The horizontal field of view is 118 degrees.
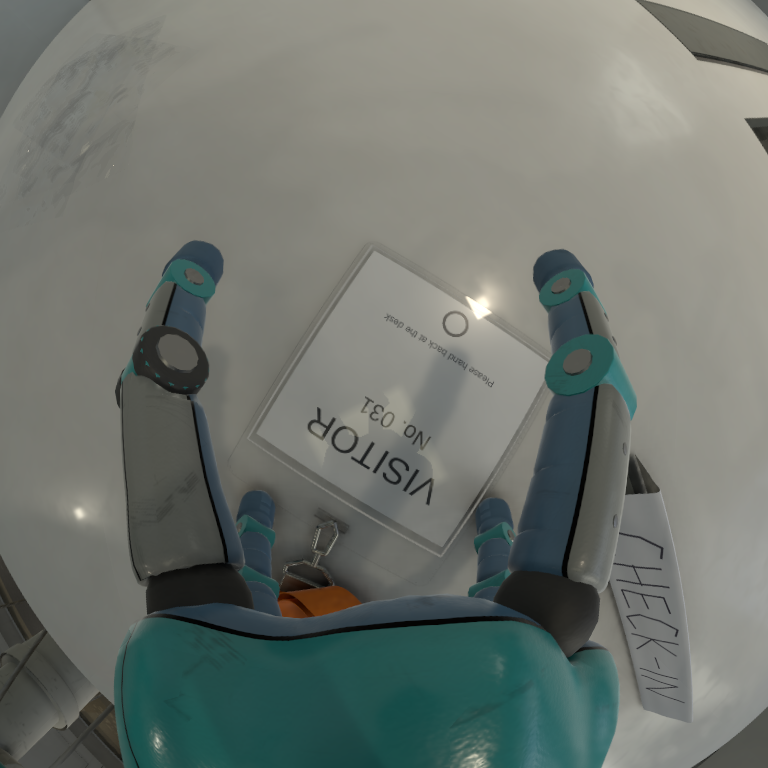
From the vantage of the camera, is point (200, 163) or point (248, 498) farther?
point (200, 163)

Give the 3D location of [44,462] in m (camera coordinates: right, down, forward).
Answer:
(-0.203, 0.047, 0.155)

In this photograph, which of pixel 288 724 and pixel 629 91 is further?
pixel 629 91

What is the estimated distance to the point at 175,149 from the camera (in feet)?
0.545

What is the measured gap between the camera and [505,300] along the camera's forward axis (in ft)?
0.541

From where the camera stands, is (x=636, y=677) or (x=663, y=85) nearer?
(x=636, y=677)

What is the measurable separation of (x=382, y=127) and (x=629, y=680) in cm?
37.6

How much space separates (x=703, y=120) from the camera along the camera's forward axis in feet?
0.589

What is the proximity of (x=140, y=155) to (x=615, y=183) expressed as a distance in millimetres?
289

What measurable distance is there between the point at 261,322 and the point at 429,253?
0.083 metres

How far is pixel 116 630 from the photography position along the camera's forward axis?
5.92 inches

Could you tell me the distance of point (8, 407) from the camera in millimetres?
155

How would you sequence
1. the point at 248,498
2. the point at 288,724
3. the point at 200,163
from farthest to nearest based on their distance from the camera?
the point at 200,163, the point at 248,498, the point at 288,724

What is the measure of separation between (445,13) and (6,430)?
0.425 m

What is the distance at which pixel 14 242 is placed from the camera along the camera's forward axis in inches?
6.34

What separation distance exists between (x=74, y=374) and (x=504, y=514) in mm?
230

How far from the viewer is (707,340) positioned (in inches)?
6.59

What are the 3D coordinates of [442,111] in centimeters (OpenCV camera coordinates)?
(3.3, -15.4, 17.0)

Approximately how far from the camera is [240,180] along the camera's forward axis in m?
0.165

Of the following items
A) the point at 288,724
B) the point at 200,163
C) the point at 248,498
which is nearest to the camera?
the point at 288,724

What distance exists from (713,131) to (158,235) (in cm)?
43.2

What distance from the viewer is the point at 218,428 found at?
6.26 inches

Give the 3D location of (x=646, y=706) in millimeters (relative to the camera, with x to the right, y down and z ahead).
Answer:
(188, 231, 147)
